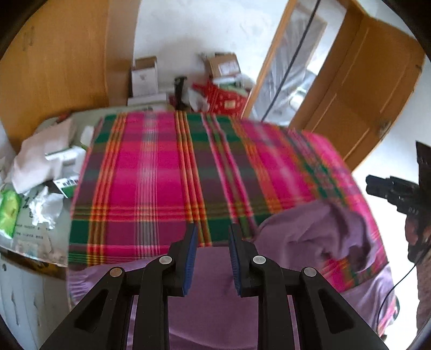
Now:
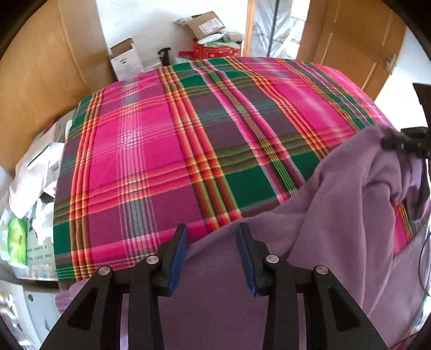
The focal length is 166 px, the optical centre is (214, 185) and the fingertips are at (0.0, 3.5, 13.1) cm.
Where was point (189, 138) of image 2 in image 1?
[189, 187]
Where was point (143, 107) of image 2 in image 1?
[159, 149]
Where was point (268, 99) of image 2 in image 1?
[251, 167]
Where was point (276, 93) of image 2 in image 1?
[259, 162]
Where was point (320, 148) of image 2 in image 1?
[277, 212]
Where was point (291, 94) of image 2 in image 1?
[271, 164]
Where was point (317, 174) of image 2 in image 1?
[260, 228]
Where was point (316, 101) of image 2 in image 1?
[290, 171]
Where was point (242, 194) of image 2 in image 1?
[216, 234]
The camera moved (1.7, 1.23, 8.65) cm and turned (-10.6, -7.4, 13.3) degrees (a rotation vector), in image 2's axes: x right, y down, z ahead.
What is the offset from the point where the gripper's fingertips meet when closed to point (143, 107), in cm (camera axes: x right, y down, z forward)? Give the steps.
Match in image 1: (159, 149)
Lens distortion: too large to triangulate
Depth by eye ≈ 19.9 cm
Right of the camera ≈ -9.9 cm
Down from the camera ≈ -10.8 cm
Offset = (right, down, depth) − fingertips = (-9.9, -10.8, 19.9) − (0.0, 3.5, 13.1) = (-9.9, -14.3, 6.8) cm
Between the fingers? no
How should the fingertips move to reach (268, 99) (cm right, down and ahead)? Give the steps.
Match in image 1: (251, 167)
Lens distortion: too large to triangulate
Depth by eye ≈ 20.8 cm
Right of the camera ≈ 7.8 cm
Down from the camera ≈ -12.3 cm
Offset = (right, down, depth) − fingertips = (7.8, -12.3, 20.8) − (0.0, 3.5, 13.1) = (7.8, -15.8, 7.7) cm
Between the fingers? no
